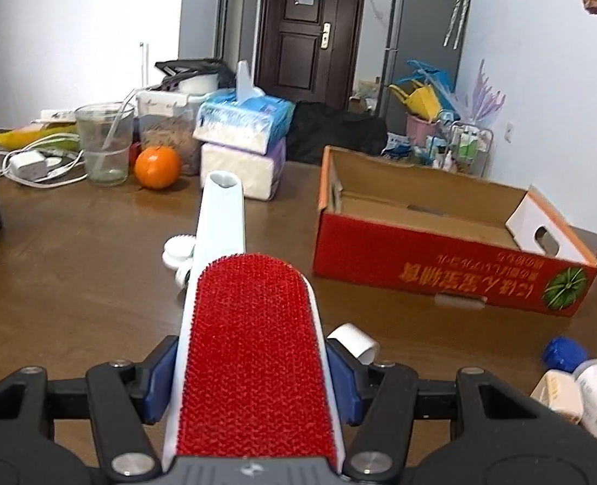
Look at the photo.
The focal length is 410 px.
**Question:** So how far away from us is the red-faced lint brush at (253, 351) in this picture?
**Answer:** 122mm

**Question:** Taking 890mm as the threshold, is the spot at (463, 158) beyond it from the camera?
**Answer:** yes

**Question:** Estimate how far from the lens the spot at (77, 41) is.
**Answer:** 2484mm

